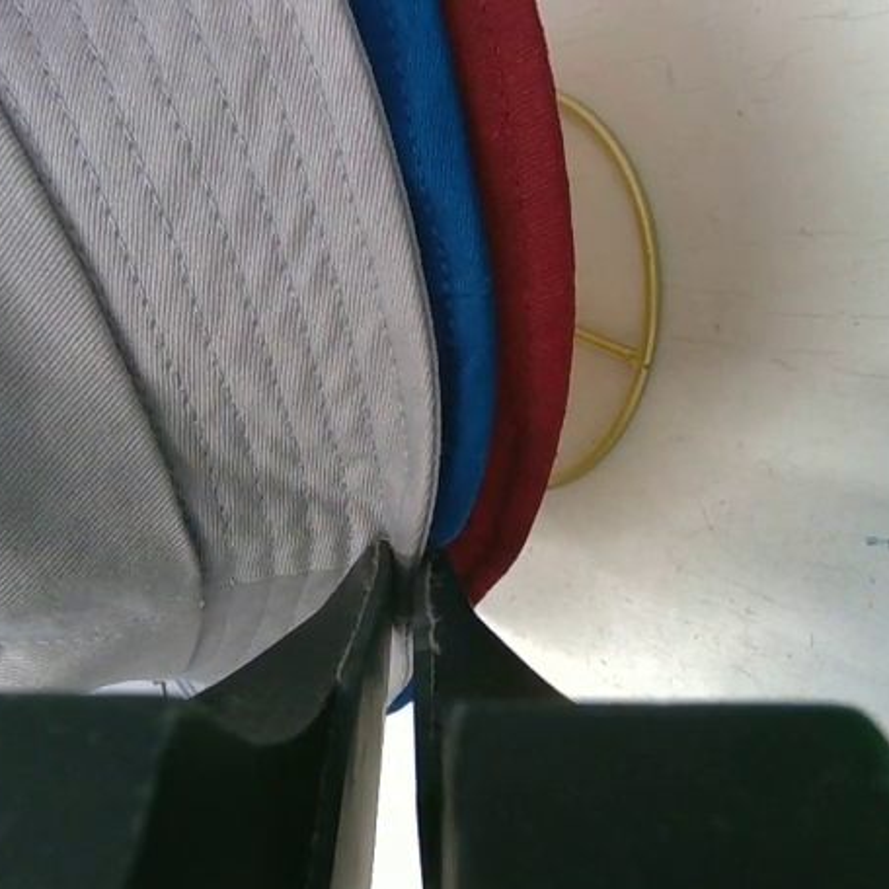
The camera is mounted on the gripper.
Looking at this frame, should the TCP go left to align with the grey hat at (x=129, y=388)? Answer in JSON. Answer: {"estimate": true}
